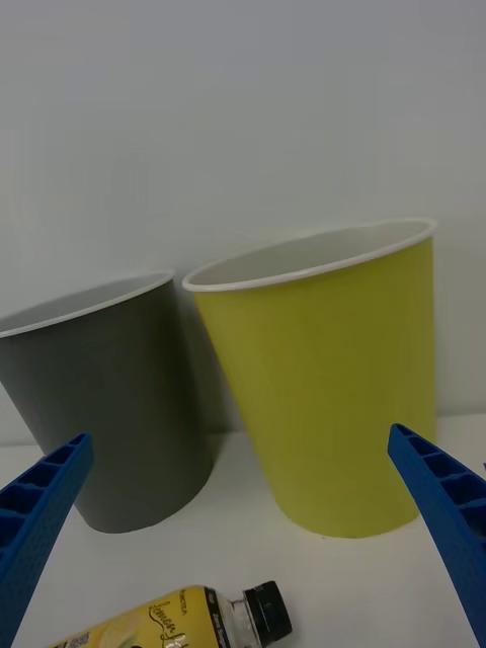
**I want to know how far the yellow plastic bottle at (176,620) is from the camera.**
23.1 centimetres

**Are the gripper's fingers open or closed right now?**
Open

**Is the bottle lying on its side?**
Yes, it is.

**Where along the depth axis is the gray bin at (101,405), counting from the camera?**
35.7 centimetres

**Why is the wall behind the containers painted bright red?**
The wall isn't red; it's a plain whitish gray.

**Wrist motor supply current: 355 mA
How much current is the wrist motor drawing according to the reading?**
The wrist motor supply current reads 355 mA.

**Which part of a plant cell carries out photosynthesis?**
Photosynthesis takes place in the chloroplasts.

